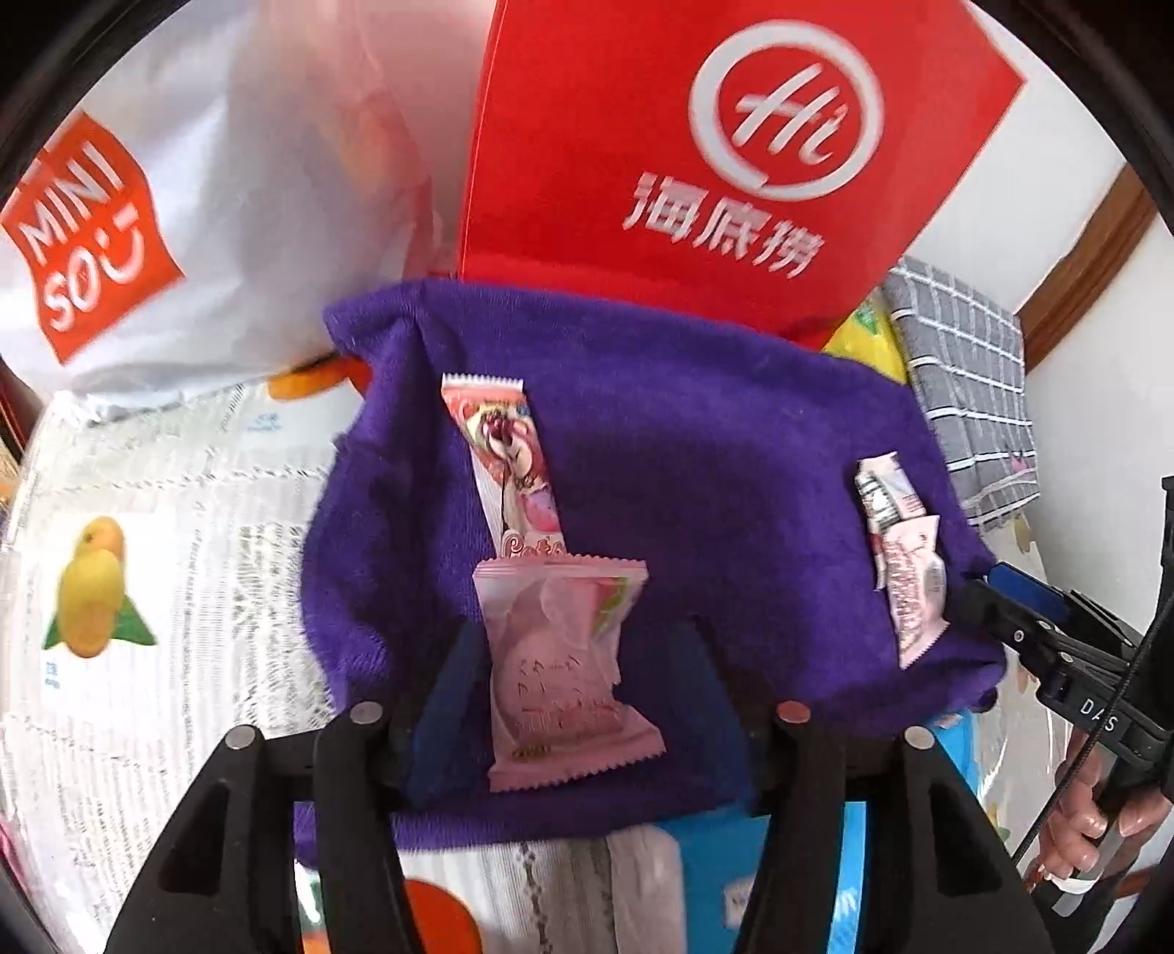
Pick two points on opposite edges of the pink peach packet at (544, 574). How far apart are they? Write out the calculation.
Real size ≈ 5.2 cm
Opposite edges: (474, 583), (643, 563)
Apparent size = sqrt((643 - 474)^2 + (583 - 563)^2) = 170 px
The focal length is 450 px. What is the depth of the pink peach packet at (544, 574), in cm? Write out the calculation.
Distance from the camera = focal length * real size / apparent size = 450 * 5.2 / 170 = 13.8 cm
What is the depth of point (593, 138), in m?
0.12
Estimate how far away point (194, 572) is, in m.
0.13
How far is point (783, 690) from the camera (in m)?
0.17
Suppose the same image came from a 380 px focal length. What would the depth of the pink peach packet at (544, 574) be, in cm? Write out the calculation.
Distance from the camera = focal length * real size / apparent size = 380 * 5.2 / 170 = 11.6 cm
